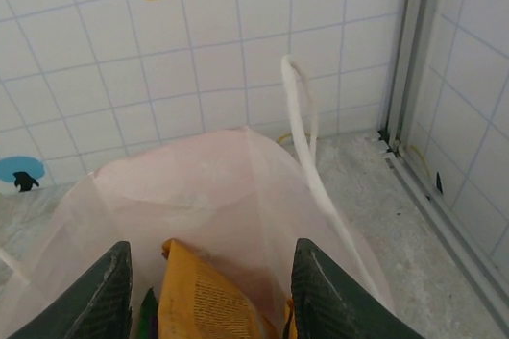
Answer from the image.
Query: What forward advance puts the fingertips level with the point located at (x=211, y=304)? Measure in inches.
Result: 4.7
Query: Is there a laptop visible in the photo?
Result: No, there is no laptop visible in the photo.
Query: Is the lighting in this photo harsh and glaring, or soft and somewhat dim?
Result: Soft and somewhat dim
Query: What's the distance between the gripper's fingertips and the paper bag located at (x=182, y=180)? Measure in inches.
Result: 6.5
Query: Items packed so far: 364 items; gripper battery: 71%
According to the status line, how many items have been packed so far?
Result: 364 items have been packed so far.
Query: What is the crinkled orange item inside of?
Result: The crinkled orange item is inside a pale open bag.
